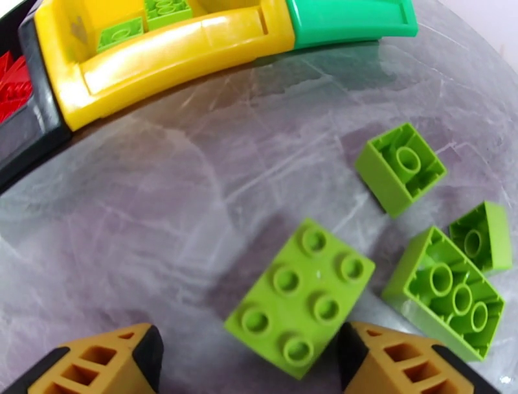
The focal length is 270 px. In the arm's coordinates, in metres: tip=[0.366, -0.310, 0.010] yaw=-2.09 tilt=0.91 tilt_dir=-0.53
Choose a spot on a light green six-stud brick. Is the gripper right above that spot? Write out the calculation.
Light green six-stud brick: at (300, 297)
Going straight down, the gripper lands at: (257, 336)
Offset right in the picture ≈ 0.013 m
Offset up in the picture ≈ 0.013 m
Picture right, in the arm's axes = (cos(yaw), sin(yaw)) = (cos(-2.09), sin(-2.09)) = (-0.496, -0.868)
Picture up, in the arm's axes = (-sin(yaw), cos(yaw)) = (0.868, -0.496)
Move = offset right × picture right + offset up × picture up = 0.013 × (-0.496, -0.868) + 0.013 × (0.868, -0.496) = (0.005, -0.018) m
Goal = tip + move = (0.366, -0.310) + (0.005, -0.018) = (0.371, -0.328) m
Length of the move = √(0.005² + (-0.018)²) = 0.019 m
Lined up (within 0.02 m)? 0.019 < 0.02, so yes
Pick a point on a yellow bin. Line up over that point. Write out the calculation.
Yellow bin: at (168, 54)
Going straight down, the gripper lands at: (257, 336)
Offset right in the picture ≈ -0.040 m
Offset up in the picture ≈ 0.110 m
Picture right, in the arm's axes = (cos(yaw), sin(yaw)) = (cos(-2.09), sin(-2.09)) = (-0.496, -0.868)
Picture up, in the arm's axes = (-sin(yaw), cos(yaw)) = (0.868, -0.496)
Move = offset right × picture right + offset up × picture up = -0.040 × (-0.496, -0.868) + 0.110 × (0.868, -0.496) = (0.115, -0.020) m
Goal = tip + move = (0.366, -0.310) + (0.115, -0.020) = (0.481, -0.330) m
Length of the move = √(0.115² + (-0.020)²) = 0.117 m
Lined up before moving (within 0.02 m)? 0.117 ≥ 0.02, so no
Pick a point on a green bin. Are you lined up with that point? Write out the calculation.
Green bin: at (349, 25)
Going straight down, the gripper lands at: (257, 336)
Offset right in the picture ≈ 0.056 m
Offset up in the picture ≈ 0.154 m
Picture right, in the arm's axes = (cos(yaw), sin(yaw)) = (cos(-2.09), sin(-2.09)) = (-0.496, -0.868)
Picture up, in the arm's axes = (-sin(yaw), cos(yaw)) = (0.868, -0.496)
Move = offset right × picture right + offset up × picture up = 0.056 × (-0.496, -0.868) + 0.154 × (0.868, -0.496) = (0.106, -0.125) m
Goal = tip + move = (0.366, -0.310) + (0.106, -0.125) = (0.472, -0.435) m
Length of the move = √(0.106² + (-0.125)²) = 0.164 m
Lined up (within 0.02 m)? 0.164 ≥ 0.02, so no
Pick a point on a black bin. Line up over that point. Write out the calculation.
Black bin: at (32, 143)
Going straight down, the gripper lands at: (257, 336)
Offset right in the picture ≈ -0.106 m
Offset up in the picture ≈ 0.071 m
Picture right, in the arm's axes = (cos(yaw), sin(yaw)) = (cos(-2.09), sin(-2.09)) = (-0.496, -0.868)
Picture up, in the arm's axes = (-sin(yaw), cos(yaw)) = (0.868, -0.496)
Move = offset right × picture right + offset up × picture up = -0.106 × (-0.496, -0.868) + 0.071 × (0.868, -0.496) = (0.114, 0.057) m
Goal = tip + move = (0.366, -0.310) + (0.114, 0.057) = (0.480, -0.253) m
Length of the move = √(0.114² + 0.057²) = 0.127 m
Lined up before moving (within 0.02 m)? 0.127 ≥ 0.02, so no
